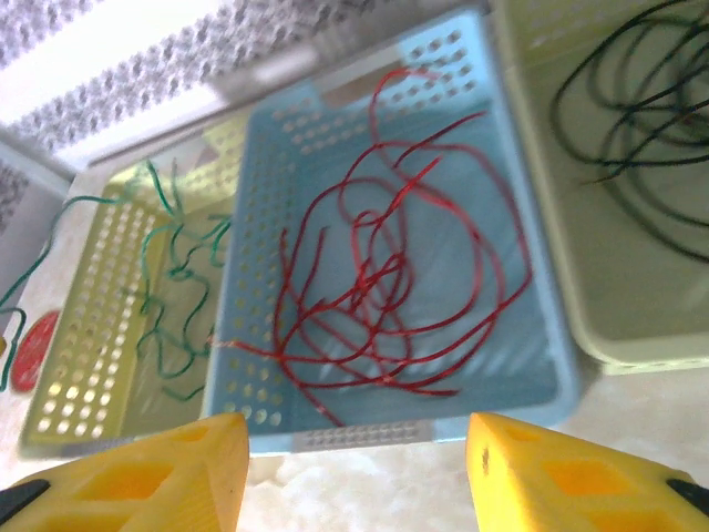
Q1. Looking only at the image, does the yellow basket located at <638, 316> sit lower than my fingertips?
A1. Nope.

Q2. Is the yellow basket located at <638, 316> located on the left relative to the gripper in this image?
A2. nope

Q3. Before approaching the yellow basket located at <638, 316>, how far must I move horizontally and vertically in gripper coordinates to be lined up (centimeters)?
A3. It's 16.6 cm to the right and 6.1 cm down.

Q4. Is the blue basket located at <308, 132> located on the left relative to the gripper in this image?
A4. yep

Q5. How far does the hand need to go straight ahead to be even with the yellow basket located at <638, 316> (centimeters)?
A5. About 14.6 cm.

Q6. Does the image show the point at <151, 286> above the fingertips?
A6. Yep.

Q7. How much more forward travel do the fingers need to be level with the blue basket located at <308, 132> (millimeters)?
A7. 355 mm along the approach axis.

